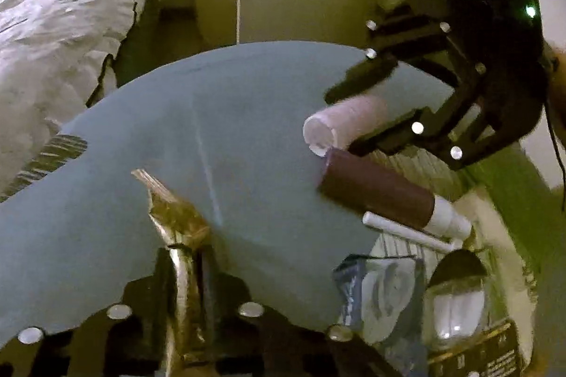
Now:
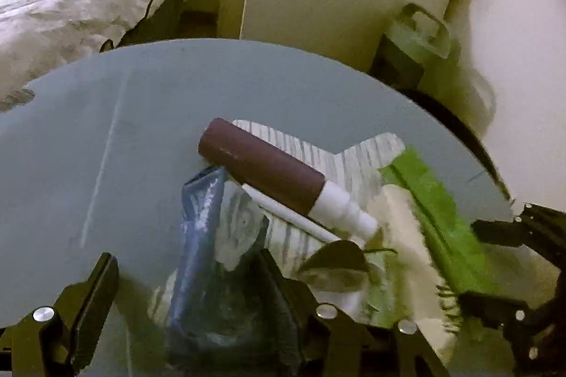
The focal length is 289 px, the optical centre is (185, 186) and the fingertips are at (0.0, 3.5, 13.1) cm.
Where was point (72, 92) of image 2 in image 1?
[135, 135]
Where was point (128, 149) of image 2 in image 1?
[242, 198]
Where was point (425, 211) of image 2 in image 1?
[499, 202]
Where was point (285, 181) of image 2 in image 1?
[407, 205]
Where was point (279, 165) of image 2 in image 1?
[400, 193]
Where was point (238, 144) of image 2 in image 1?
[361, 179]
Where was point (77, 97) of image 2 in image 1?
[145, 141]
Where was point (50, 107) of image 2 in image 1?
[116, 159]
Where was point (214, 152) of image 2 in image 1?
[340, 188]
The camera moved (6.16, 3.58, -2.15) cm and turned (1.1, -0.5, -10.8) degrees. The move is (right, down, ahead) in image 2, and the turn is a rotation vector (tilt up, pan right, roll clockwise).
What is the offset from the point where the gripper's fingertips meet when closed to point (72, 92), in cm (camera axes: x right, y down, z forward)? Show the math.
In image 1: (135, 135)
Lens distortion: too large to triangulate
Estimated depth: about 19.7 cm
Right of the camera: about -8.5 cm
Down from the camera: about -7.0 cm
Offset = (right, down, depth) - fingertips = (-8.5, -7.0, 19.7) - (0.0, 3.5, 13.1) = (-8.5, -10.5, 6.6) cm
Between the fingers? no
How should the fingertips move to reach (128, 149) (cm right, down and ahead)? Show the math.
In image 1: (242, 198)
Lens distortion: small
Without the rotation = (242, 198) rotated by (-1.1, 0.5, 10.8) degrees = (241, 214)
Shift in x = 241 - 128 = 113 px
Pixels from centre = 241 - 185 = 56 px
Depth = (focal length * move right - pixels from centre * move ahead) / shift = (289 * 6.16 - 56 * (-2.15)) / 113 = (1780.24 - (-120.4)) / 113 = 1900.64 / 113 = 16.8 cm
Right of the camera = (x - centre x) * depth / focal length = (128 - 185) * 16.8 / 289 = -3.3 cm
Down from the camera = (y - centre y) * depth / focal length = (149 - 186) * 16.8 / 289 = -2.2 cm
Offset = (right, down, depth) - fingertips = (-3.3, -2.2, 16.8) - (0.0, 3.5, 13.1) = (-3.3, -5.7, 3.7) cm
Between the fingers? no
